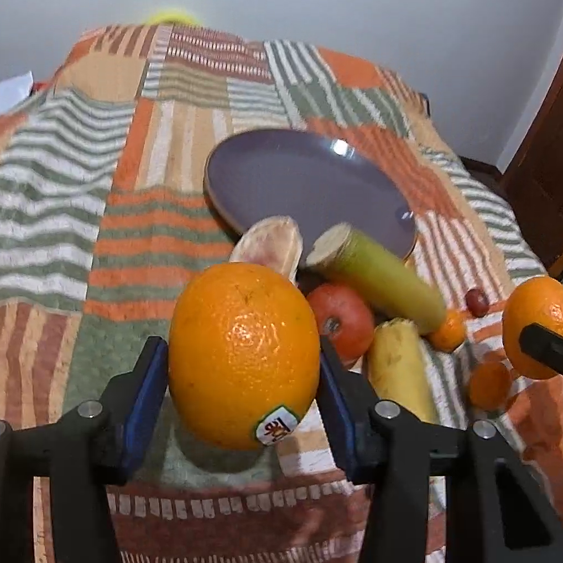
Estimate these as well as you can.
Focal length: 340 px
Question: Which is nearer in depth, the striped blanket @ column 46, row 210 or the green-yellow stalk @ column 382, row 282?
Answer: green-yellow stalk

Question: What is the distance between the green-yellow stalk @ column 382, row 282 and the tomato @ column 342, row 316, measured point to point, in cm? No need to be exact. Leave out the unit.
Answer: 4

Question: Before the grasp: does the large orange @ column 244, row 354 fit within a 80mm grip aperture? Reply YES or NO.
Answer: YES

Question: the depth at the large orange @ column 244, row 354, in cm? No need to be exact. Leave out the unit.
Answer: 9

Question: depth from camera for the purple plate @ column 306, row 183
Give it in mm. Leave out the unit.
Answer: 311

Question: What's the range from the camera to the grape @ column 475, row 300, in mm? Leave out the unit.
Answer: 253

